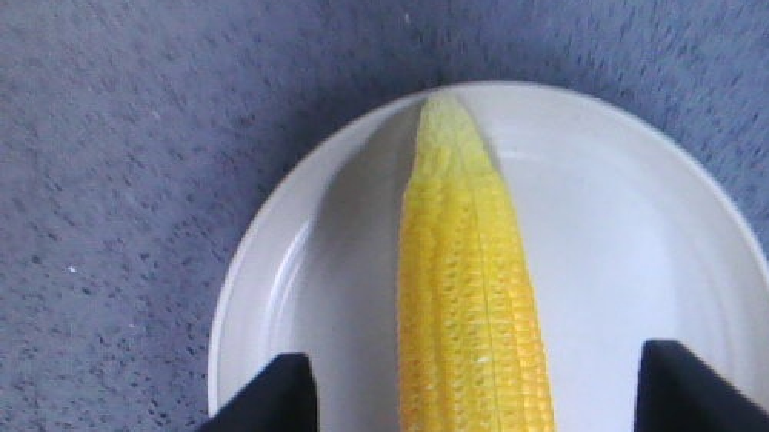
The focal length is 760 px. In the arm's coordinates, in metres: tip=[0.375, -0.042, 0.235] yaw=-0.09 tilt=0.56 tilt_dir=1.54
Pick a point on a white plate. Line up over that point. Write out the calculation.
White plate: pixel (640, 246)
Spot straight below the gripper: (478, 372)
Gap right in the image ≈ 0.059 m
Gap up in the image ≈ 0.045 m
Image right, in the arm's axes = (cos(yaw), sin(yaw)) = (cos(-0.09), sin(-0.09)) = (0.996, -0.090)
Image up, in the arm's axes = (-sin(yaw), cos(yaw)) = (0.090, 0.996)
Move = gap right · image right + gap up · image up = 0.059 · (0.996, -0.090) + 0.045 · (0.090, 0.996) = (0.063, 0.040) m
Goal = tip + move = (0.375, -0.042) + (0.063, 0.040) = (0.438, -0.002) m
Length of the move = √(0.063² + 0.040²) = 0.075 m
Lined up to begin with (within 0.02 m)? 0.075 ≥ 0.02, so no
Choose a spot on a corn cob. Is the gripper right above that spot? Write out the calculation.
Corn cob: pixel (477, 414)
Spot straight below the gripper: (478, 372)
Gap right in the image ≈ 0.000 m
Gap up in the image ≈ -0.012 m
Image right, in the arm's axes = (cos(yaw), sin(yaw)) = (cos(-0.09), sin(-0.09)) = (0.996, -0.090)
Image up, in the arm's axes = (-sin(yaw), cos(yaw)) = (0.090, 0.996)
Move = gap right · image right + gap up · image up = 0.000 · (0.996, -0.090) + (-0.012) · (0.090, 0.996) = (-0.001, -0.012) m
Goal = tip + move = (0.375, -0.042) + (-0.001, -0.012) = (0.374, -0.054) m
Length of the move = √((-0.001)² + (-0.012)²) = 0.012 m
Lined up (within 0.02 m)? 0.012 < 0.02, so yes
